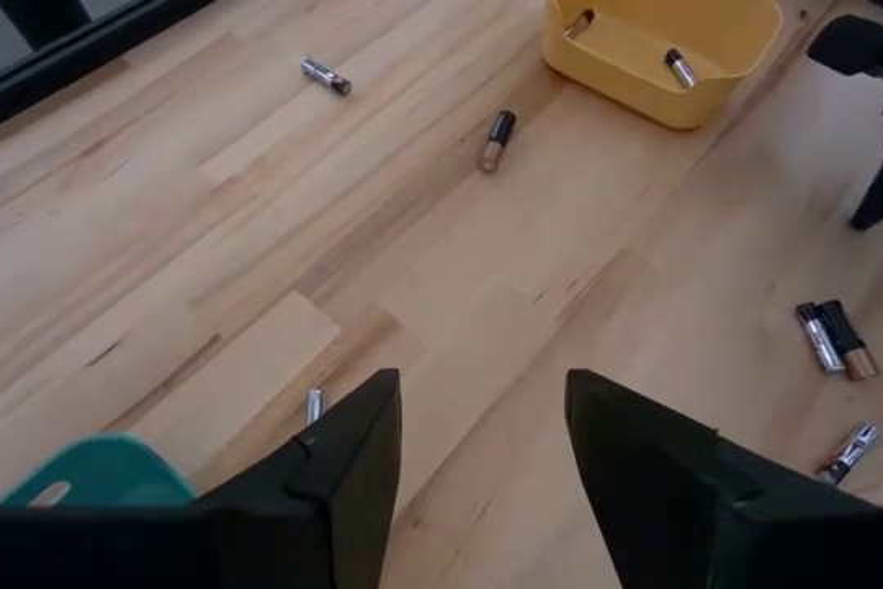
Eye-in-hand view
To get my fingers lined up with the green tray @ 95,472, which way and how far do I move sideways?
16.3 cm to the left.

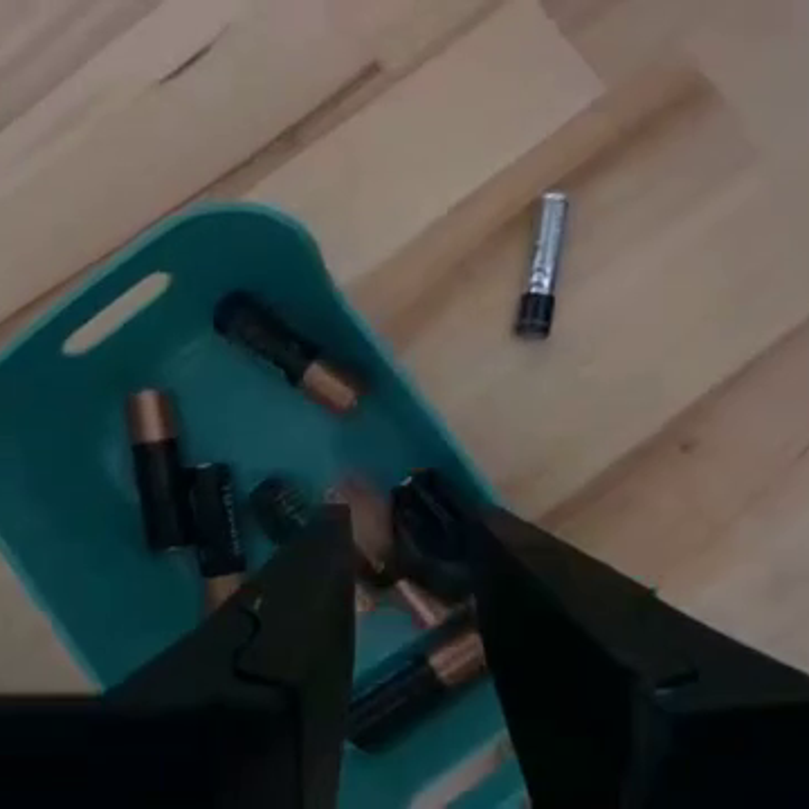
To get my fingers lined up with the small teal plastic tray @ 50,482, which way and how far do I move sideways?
9.1 cm to the left.

